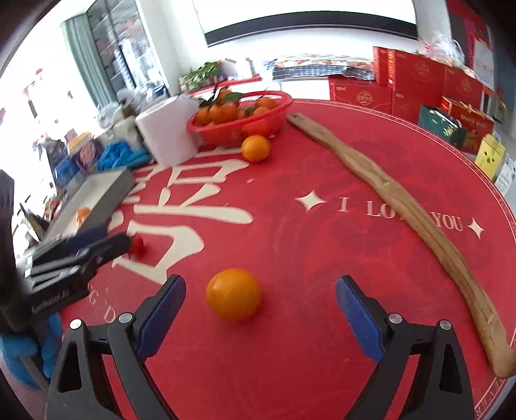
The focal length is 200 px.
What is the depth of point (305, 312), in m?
0.122
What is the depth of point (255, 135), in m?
0.253
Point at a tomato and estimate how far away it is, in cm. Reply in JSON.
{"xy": [139, 245], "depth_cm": 18.6}
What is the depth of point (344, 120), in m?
0.287
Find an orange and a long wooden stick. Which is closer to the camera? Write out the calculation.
Orange: pixel (233, 295), depth ~ 11.0 cm
Long wooden stick: pixel (403, 207), depth ~ 14.6 cm
Compare the depths: 11.0 < 14.6
Closer: orange
